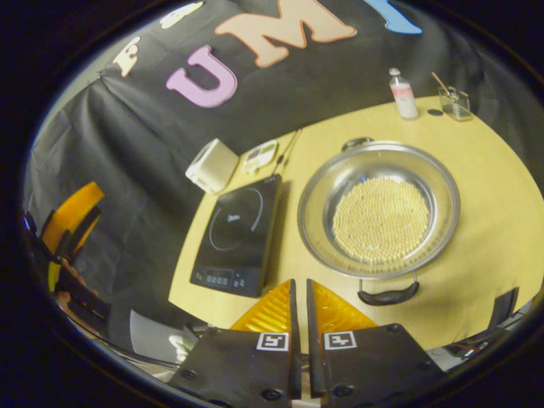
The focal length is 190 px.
Input: I'm checking: the spot at pixel column 168, row 130 further than 100 centimetres from the camera? Write 1 for yes and 0 for no.
Output: 0
Input: Measured from the camera, is the spot at pixel column 349, row 153 farther than the spot at pixel column 155, row 177? Write 1 for yes and 0 for no.
Output: 0
Input: What's the distance between the spot at pixel column 322, row 116 and the spot at pixel column 213, row 187 (centimeters)? Reply in plain English.
Output: The distance from the spot at pixel column 322, row 116 to the spot at pixel column 213, row 187 is 55.2 centimetres.
Input: Tell me the distance between the camera and the spot at pixel column 180, row 217. Give it in centimeters. Reply in plain English.
Output: The distance from the camera to the spot at pixel column 180, row 217 is 90.5 centimetres.
Input: Please report the distance between the lens and the spot at pixel column 160, row 246. Give it in centimeters. Reply in plain English.
Output: The spot at pixel column 160, row 246 appears at a camera distance of 79.0 centimetres.
